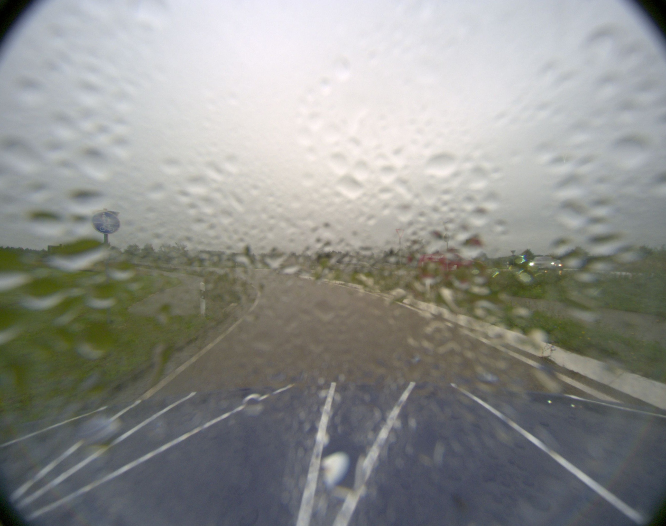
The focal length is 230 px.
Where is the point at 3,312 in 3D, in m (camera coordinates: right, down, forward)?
(-10.09, 1.44, 7.13)

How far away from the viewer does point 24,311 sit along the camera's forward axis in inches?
296

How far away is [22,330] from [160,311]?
3.08m

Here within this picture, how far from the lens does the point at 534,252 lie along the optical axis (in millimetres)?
63686

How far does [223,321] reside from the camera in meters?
7.08

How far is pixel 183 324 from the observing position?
656cm

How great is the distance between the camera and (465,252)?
23.4m

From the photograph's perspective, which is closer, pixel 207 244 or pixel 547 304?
pixel 207 244

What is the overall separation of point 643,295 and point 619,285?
2.41 metres

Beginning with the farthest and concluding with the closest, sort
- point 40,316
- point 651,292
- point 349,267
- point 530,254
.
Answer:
point 530,254, point 349,267, point 40,316, point 651,292

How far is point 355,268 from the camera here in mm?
21476

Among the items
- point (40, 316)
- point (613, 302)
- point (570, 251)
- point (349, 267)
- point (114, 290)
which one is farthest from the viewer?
point (570, 251)

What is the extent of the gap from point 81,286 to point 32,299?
5372 millimetres

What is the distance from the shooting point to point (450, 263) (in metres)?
18.1

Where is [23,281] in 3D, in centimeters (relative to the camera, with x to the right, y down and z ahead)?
(-1750, 90, 1317)

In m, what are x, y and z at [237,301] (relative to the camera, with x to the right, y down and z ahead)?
(-4.08, 1.50, 9.80)

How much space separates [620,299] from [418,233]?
7.64 meters

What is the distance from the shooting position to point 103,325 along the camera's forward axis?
6509mm

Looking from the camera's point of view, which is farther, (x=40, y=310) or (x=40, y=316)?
(x=40, y=310)

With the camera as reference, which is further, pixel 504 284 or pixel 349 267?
pixel 349 267

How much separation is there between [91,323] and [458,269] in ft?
64.8

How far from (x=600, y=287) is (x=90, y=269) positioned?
3777 centimetres

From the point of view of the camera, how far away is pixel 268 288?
16557 millimetres
